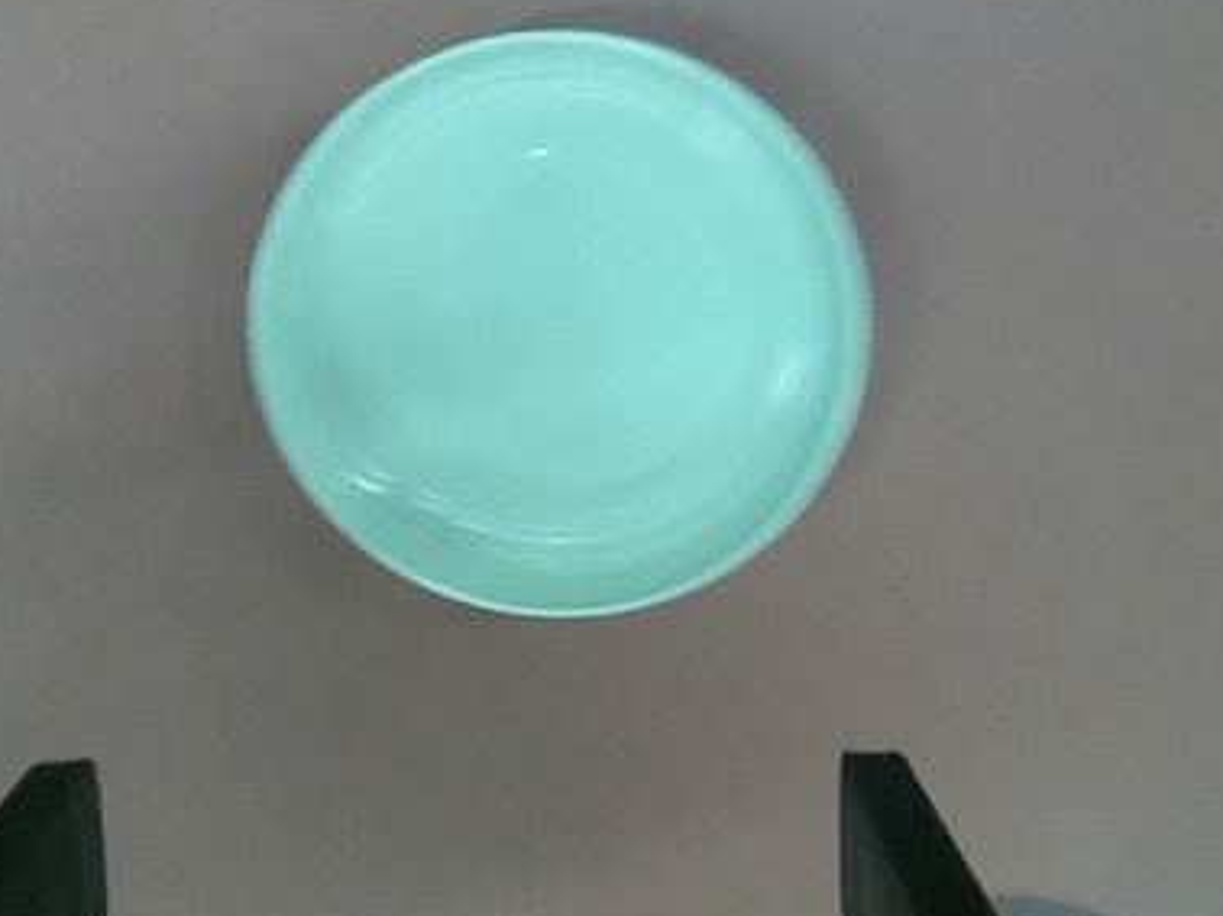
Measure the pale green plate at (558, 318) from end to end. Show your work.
Physical size ≈ 19.8 cm
Opposite edges: (250, 323), (868, 323)
Size in pixels = 868 - 250 = 618 px
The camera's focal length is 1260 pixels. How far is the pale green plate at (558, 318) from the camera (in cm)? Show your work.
Depth = focal length * physical size / size in pixels = 1260 * 19.8 / 618 = 40.4 cm
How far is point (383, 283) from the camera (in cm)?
42.2
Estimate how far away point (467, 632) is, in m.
0.462
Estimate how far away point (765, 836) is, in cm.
48.2
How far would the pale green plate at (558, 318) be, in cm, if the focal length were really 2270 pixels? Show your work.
Depth = focal length * physical size / size in pixels = 2270 * 19.8 / 618 = 72.7 cm
